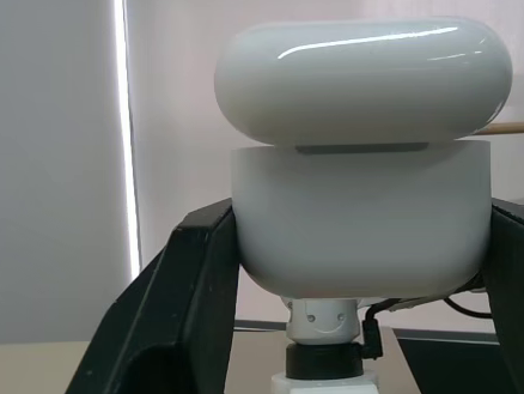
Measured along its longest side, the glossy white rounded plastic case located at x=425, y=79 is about 4.8 centimeters.
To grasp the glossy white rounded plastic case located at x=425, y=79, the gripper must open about 2.0 centimeters.
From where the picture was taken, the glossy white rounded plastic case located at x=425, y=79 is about 7.2 centimeters away.
